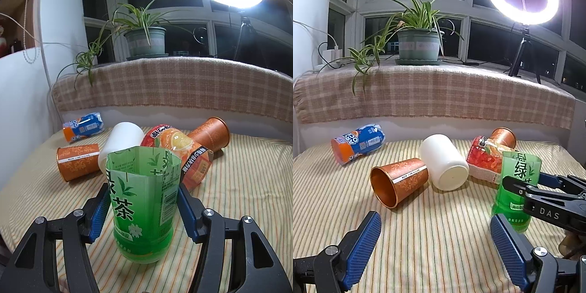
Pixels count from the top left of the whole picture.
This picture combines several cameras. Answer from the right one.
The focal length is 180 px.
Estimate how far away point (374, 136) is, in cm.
39.3
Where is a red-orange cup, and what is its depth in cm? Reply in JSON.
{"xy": [504, 137], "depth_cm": 40.4}
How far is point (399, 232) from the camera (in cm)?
25.6
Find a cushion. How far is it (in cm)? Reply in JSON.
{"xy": [433, 261], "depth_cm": 22.0}
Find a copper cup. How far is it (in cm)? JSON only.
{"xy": [399, 182], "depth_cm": 26.3}
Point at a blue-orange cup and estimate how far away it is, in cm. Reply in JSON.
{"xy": [358, 144], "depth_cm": 36.7}
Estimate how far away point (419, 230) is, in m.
0.259
